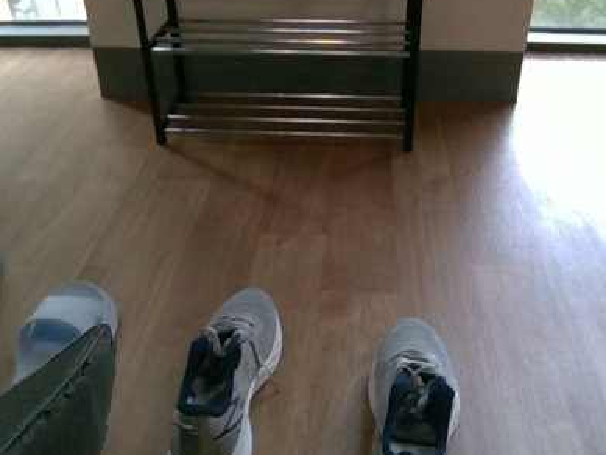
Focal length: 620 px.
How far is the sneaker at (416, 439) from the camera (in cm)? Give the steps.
Physical size ≈ 6.7 cm
Opposite edges: (375, 436), (448, 442)
Size in the image = √((448 − 375)² + (442 − 436)²) = 73 px
Distance = focal length × physical size / size in the image = 620 × 6.7 / 73 = 56.9 cm
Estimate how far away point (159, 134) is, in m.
1.237
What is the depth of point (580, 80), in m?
1.543
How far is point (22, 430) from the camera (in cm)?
7.4
